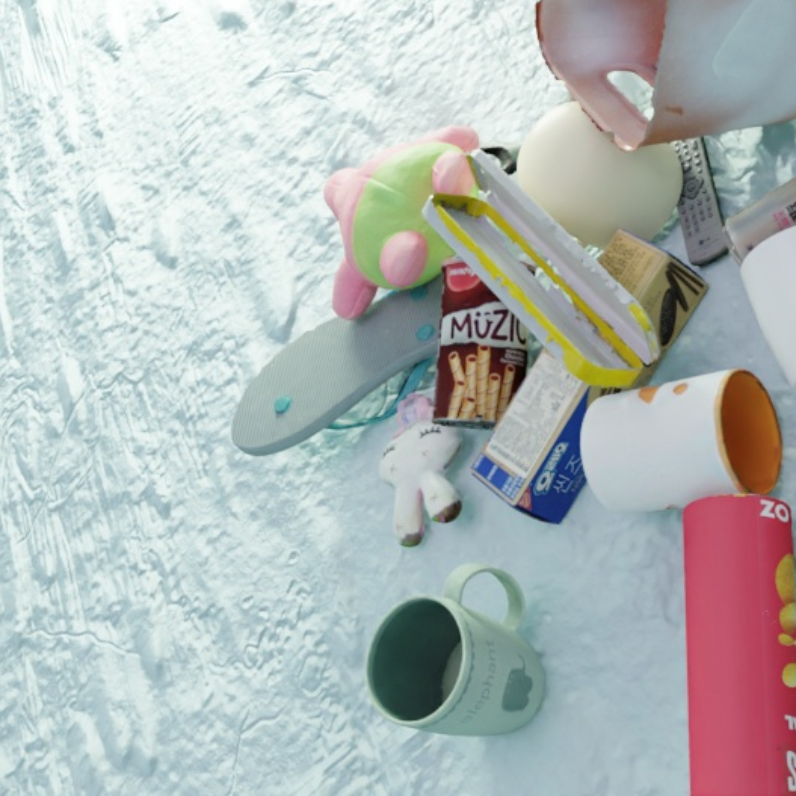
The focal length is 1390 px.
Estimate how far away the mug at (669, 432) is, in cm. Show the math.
Endpoints: (581, 459), (779, 426)
Physical size ≈ 13.0 cm
Size in the image = √((779 - 581)² + (459 - 426)²) = 201 px
Depth = focal length · physical size / size in the image = 1390 · 13.0 / 201 = 89.9 cm
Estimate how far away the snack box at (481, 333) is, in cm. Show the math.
Endpoints: (464, 262), (454, 426)
Physical size ≈ 12.1 cm
Size in the image = √((464 - 454)² + (426 - 262)²) = 164 px
Depth = focal length · physical size / size in the image = 1390 · 12.1 / 164 = 102.6 cm
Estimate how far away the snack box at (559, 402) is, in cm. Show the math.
Endpoints: (667, 251), (510, 506)
Physical size ≈ 21.1 cm
Size in the image = √((667 - 510)² + (506 - 251)²) = 299 px
Depth = focal length · physical size / size in the image = 1390 · 21.1 / 299 = 98.1 cm
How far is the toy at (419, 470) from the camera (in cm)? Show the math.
Endpoints: (416, 393), (414, 546)
Physical size ≈ 11.7 cm
Size in the image = √((416 - 414)² + (546 - 393)²) = 153 px
Depth = focal length · physical size / size in the image = 1390 · 11.7 / 153 = 106.3 cm
